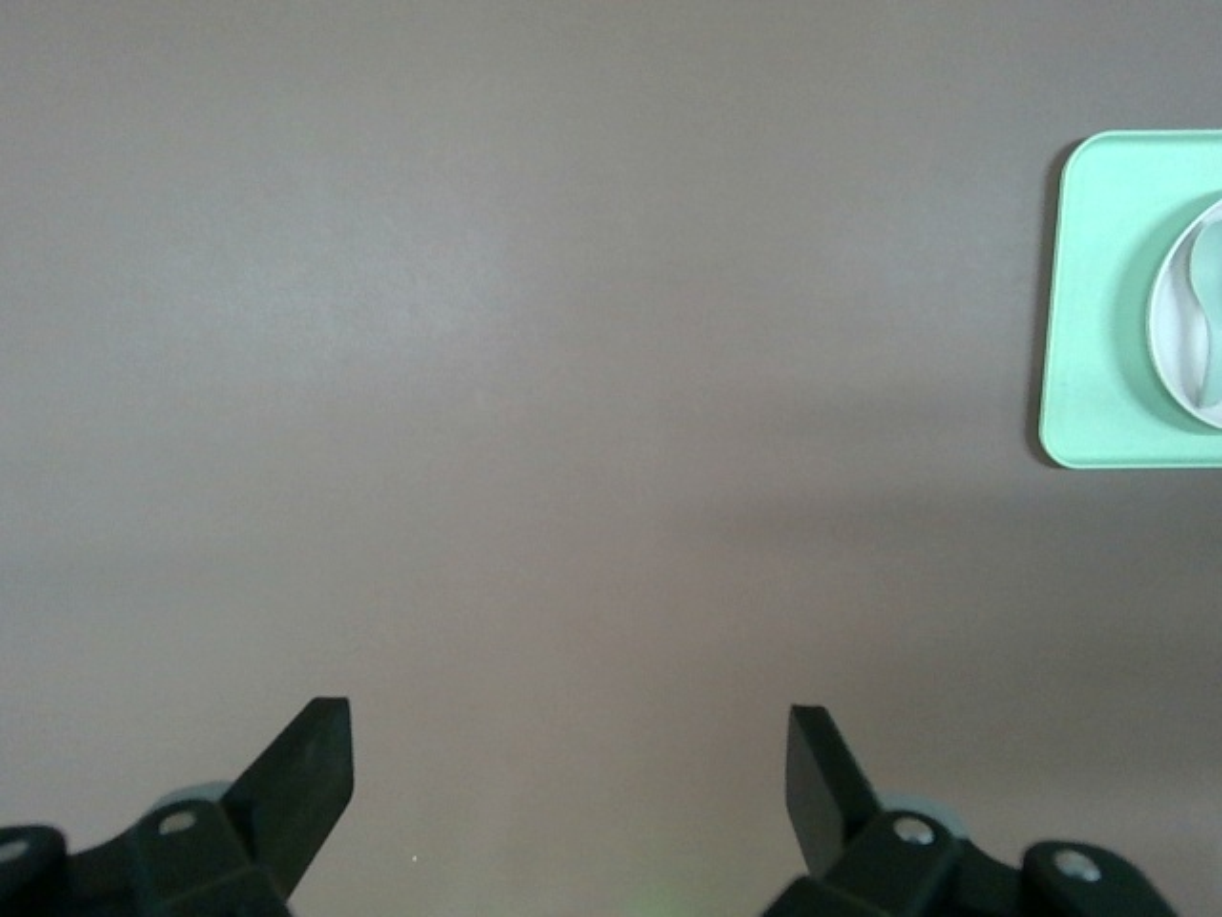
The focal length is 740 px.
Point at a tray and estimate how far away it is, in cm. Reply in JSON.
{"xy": [1135, 186], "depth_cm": 58.3}
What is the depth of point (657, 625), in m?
0.65
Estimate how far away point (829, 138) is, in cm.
58.2
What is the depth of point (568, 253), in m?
0.59
